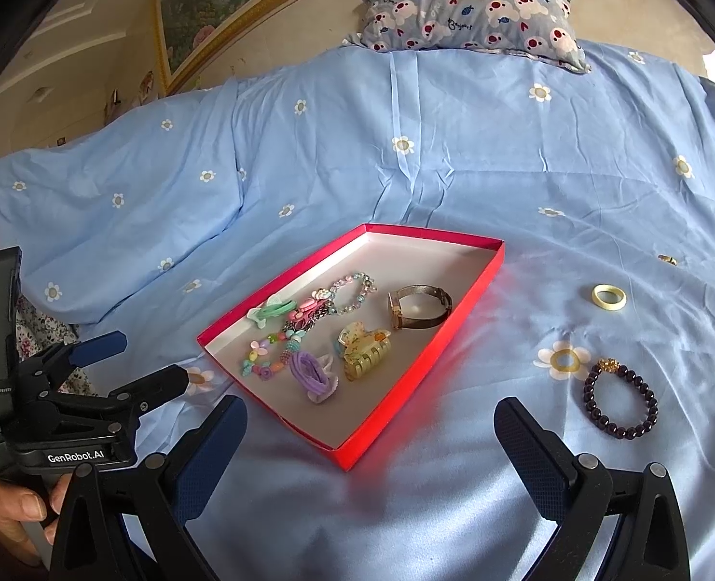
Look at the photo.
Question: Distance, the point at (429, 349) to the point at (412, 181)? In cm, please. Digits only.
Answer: 45.9

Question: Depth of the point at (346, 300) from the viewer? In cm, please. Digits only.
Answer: 32.4

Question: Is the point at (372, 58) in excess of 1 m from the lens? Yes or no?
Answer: no

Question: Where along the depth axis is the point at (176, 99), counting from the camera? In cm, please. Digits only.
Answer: 78.2

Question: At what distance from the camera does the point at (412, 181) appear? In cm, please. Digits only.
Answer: 56.9

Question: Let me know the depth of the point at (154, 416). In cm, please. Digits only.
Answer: 19.9

